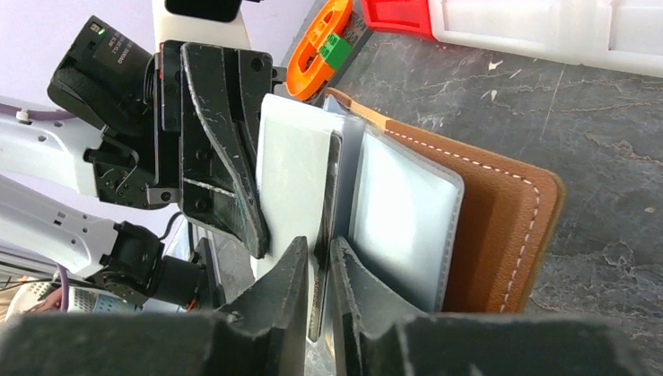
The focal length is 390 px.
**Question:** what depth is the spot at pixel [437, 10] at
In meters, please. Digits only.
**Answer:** 0.270

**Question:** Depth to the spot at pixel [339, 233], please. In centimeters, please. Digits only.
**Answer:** 14.3

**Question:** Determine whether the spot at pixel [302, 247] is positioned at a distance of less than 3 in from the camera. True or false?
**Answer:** false

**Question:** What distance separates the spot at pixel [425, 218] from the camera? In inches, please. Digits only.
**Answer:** 4.1

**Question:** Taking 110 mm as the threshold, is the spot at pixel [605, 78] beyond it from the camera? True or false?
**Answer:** true

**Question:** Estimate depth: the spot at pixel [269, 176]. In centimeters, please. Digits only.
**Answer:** 17.2

